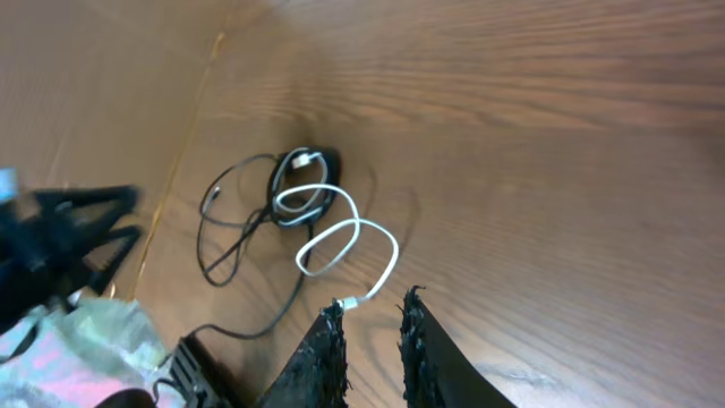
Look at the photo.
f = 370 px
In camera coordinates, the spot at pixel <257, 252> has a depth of 53.4 centimeters.
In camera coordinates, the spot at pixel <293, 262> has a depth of 46.9 centimeters.
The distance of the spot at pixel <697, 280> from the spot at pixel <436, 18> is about 33.2 centimeters.
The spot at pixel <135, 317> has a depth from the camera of 88.6 centimeters.
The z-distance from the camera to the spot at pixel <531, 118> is 29.9 centimeters.
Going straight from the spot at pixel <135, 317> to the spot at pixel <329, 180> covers 73.7 centimeters.
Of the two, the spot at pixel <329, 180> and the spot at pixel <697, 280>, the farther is the spot at pixel <329, 180>.
